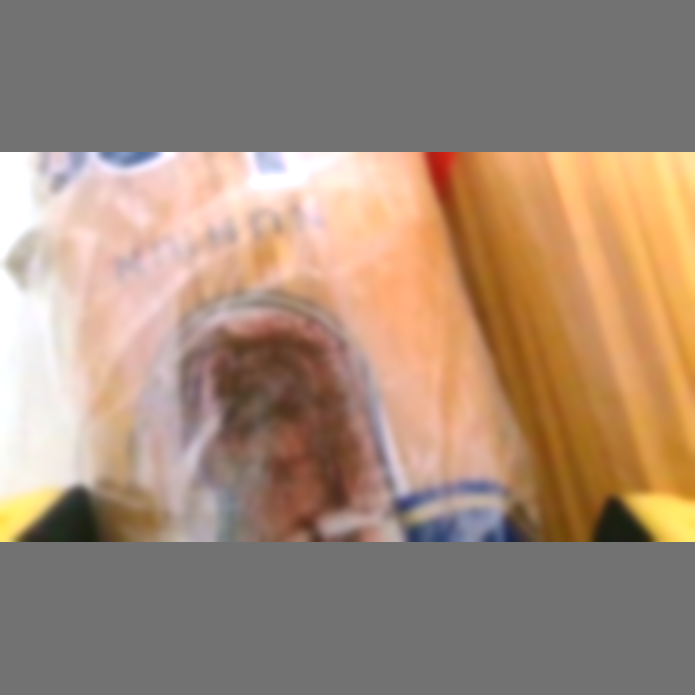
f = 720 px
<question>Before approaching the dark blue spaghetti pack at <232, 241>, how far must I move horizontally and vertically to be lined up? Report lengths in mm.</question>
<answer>Left: 15 mm / up: 30 mm</answer>
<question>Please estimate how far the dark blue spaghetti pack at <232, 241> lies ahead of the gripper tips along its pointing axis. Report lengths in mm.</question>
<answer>11 mm</answer>
